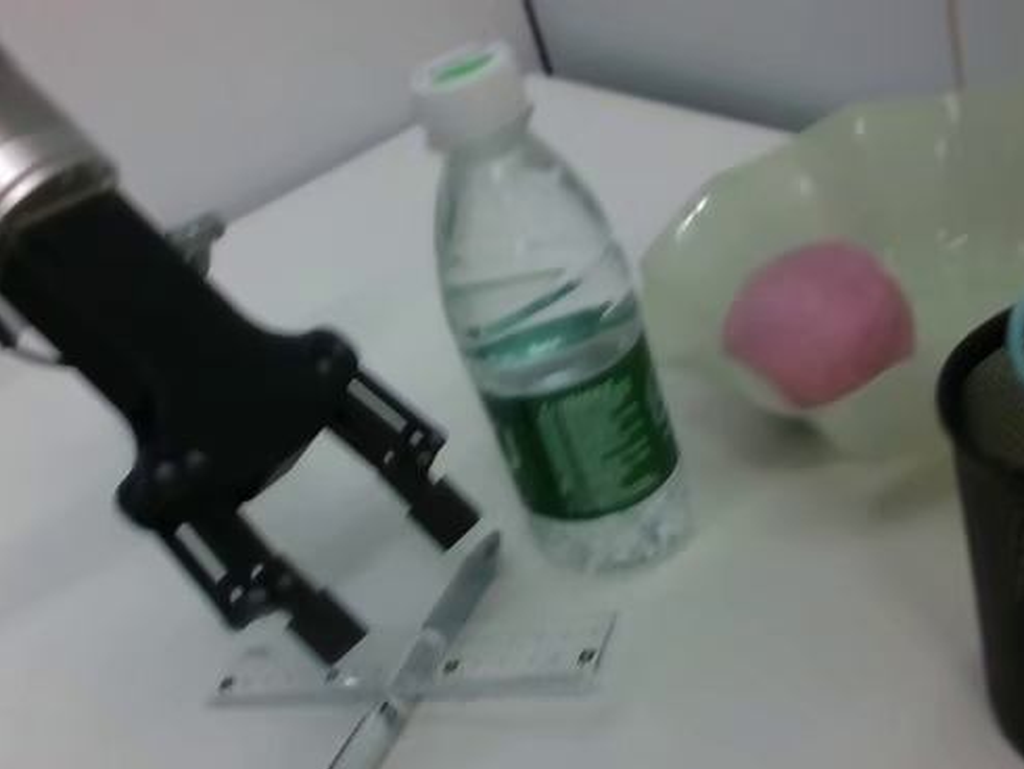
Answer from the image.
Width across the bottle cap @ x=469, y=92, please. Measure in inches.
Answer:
About 1.2 inches, judging by the image.
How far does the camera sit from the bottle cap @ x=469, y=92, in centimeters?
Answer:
It's 35.1 centimeters away.
